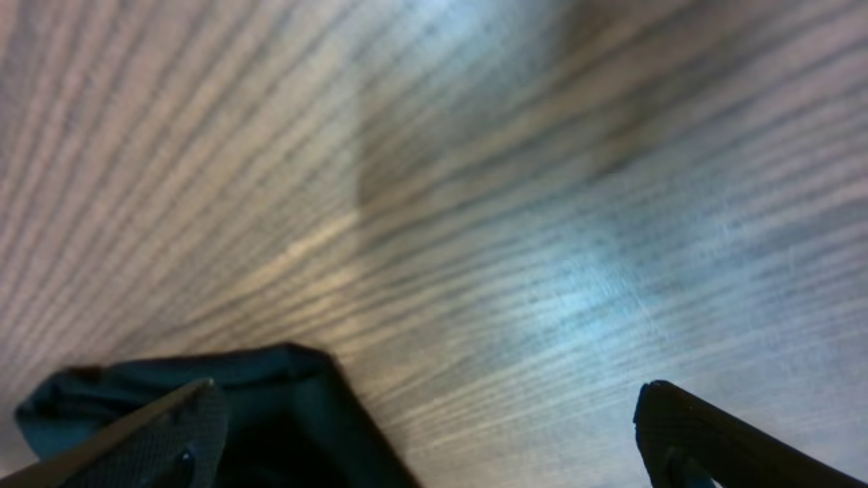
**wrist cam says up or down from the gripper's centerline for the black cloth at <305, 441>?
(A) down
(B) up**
(A)

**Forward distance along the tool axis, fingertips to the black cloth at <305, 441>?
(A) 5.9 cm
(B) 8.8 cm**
(B)

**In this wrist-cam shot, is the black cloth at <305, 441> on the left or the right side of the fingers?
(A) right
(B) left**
(B)

